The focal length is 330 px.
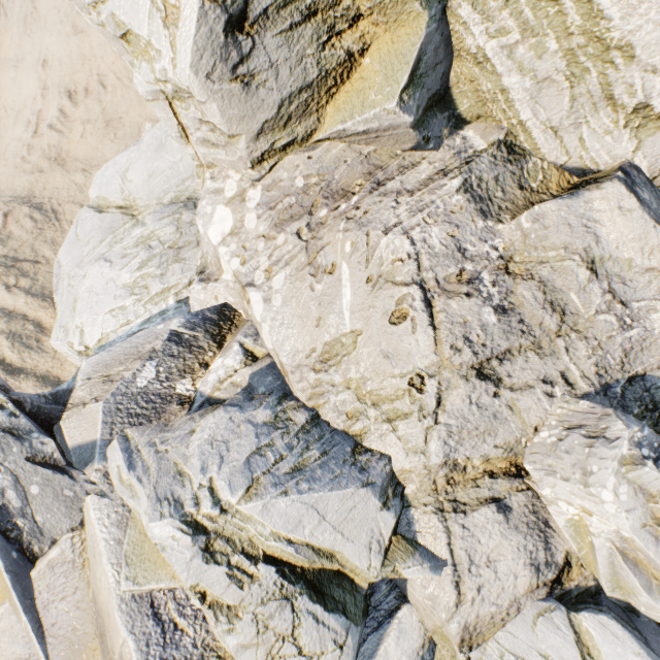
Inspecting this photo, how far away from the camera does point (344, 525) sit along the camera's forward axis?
648 cm

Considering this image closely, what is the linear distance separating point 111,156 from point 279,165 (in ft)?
71.5

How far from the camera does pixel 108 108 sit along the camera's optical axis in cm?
2545

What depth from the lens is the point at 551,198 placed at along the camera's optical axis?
771cm

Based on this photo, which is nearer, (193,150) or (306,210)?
(306,210)

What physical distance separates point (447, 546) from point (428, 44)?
33.9ft

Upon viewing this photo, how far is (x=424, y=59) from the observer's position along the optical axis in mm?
6953

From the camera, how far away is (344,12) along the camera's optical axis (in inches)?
277

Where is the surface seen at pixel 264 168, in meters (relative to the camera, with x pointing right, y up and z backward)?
(-1.70, 4.19, -8.56)

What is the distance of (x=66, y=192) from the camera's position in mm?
22547

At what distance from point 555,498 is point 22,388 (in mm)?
19538

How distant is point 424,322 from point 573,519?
4774 mm

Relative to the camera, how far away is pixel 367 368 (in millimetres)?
7438

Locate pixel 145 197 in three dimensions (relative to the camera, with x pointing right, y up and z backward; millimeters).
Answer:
(-7897, 5685, -14156)

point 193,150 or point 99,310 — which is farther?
point 99,310

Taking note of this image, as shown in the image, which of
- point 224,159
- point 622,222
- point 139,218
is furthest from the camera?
point 139,218

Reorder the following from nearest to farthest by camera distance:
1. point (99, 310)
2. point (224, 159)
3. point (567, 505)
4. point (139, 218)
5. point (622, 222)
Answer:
point (567, 505), point (622, 222), point (224, 159), point (99, 310), point (139, 218)

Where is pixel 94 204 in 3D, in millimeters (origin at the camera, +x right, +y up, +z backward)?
(-10979, 5838, -15375)

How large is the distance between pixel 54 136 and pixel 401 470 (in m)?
34.2

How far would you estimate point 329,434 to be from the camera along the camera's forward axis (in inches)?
290

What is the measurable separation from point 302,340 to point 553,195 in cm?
691

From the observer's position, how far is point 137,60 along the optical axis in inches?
297

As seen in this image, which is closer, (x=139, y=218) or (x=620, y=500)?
(x=620, y=500)
